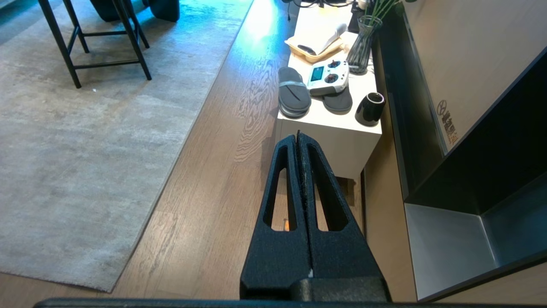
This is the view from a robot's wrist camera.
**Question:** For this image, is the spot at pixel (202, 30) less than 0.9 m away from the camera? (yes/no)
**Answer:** no

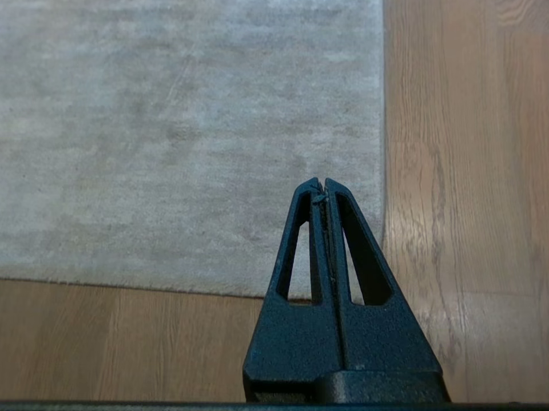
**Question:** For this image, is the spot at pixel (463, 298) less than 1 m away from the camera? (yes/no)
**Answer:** yes

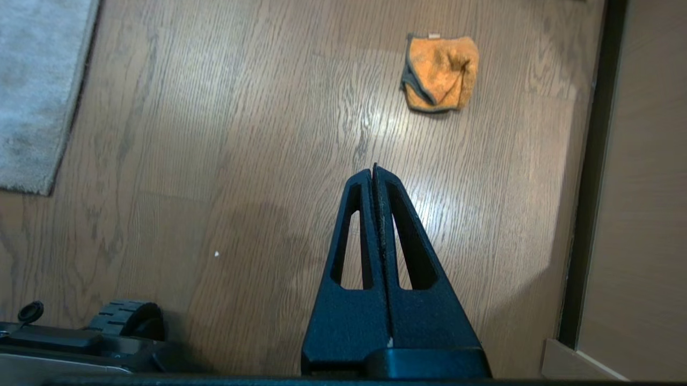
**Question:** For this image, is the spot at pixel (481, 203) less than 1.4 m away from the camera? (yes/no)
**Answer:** yes

